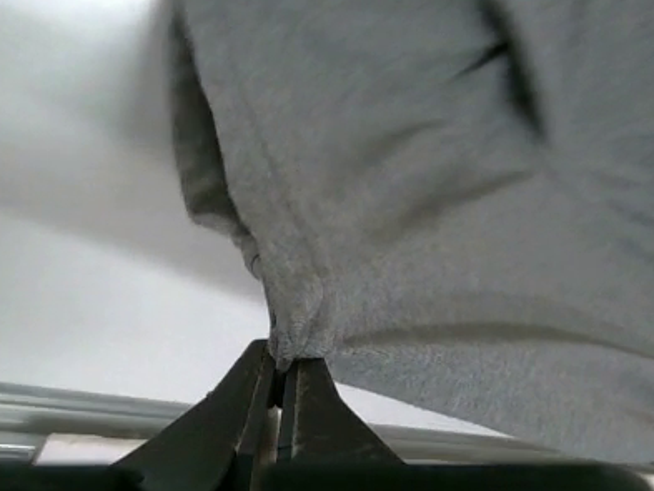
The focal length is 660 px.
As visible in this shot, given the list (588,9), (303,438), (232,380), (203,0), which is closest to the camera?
(303,438)

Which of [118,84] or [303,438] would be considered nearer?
[303,438]

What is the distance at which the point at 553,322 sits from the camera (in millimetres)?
402

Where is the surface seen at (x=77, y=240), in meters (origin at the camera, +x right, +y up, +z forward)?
(-0.114, 0.002, 0.295)

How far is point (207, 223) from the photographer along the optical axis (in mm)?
318

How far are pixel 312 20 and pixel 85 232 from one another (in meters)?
0.14

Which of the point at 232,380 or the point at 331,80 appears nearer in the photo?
the point at 232,380

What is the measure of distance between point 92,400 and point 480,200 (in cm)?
24.0

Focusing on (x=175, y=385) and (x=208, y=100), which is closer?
(x=208, y=100)

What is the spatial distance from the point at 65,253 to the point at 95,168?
1.75 inches

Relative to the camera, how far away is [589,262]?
432 millimetres

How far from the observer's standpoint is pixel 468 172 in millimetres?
359

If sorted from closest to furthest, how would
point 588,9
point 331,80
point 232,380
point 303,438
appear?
1. point 303,438
2. point 232,380
3. point 331,80
4. point 588,9

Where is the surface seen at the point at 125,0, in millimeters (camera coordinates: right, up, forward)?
(-77, 93, 251)

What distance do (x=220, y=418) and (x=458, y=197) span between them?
283mm

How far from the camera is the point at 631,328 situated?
17.92 inches

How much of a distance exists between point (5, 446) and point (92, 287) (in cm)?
11.0

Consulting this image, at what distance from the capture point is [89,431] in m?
0.36

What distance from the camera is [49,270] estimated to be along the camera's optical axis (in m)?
0.30

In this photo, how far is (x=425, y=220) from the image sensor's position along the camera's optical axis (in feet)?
1.14

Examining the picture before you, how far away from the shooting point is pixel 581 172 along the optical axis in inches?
16.08

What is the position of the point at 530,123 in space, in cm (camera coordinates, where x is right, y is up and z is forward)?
(11.3, 6.7, 37.0)

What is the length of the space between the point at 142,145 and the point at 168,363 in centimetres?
13.2
